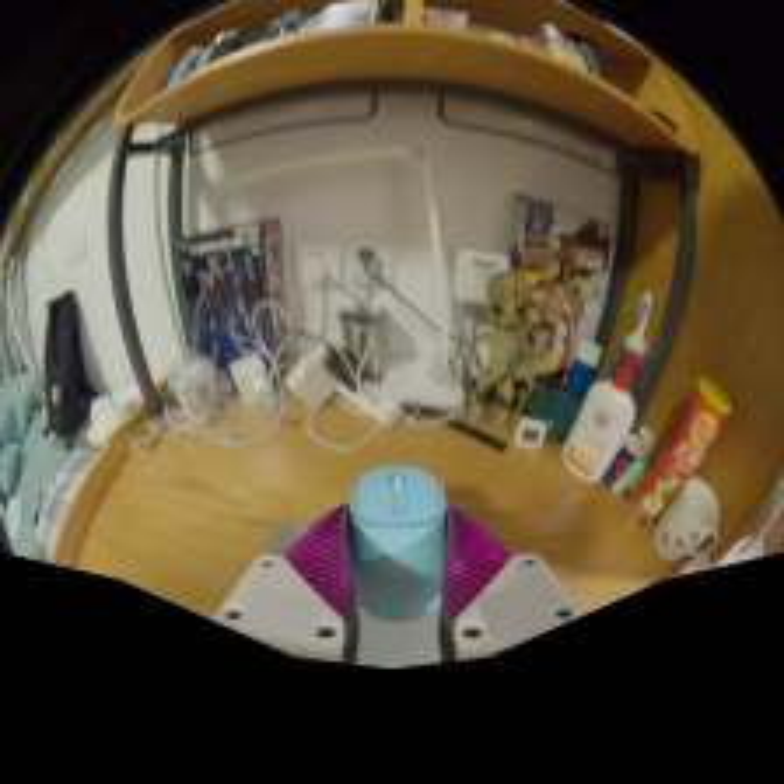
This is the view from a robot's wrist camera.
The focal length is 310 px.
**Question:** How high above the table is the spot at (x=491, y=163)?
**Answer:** 41.8cm

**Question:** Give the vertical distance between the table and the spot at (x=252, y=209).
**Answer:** 33.1cm

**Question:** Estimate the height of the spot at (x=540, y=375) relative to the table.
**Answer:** 4.1cm

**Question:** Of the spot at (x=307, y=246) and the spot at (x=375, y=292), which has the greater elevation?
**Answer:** The spot at (x=307, y=246)

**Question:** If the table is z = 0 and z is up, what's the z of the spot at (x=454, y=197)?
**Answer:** 34.2cm

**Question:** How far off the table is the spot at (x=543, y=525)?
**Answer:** 0.0cm

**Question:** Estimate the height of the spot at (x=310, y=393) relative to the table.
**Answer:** 3.7cm

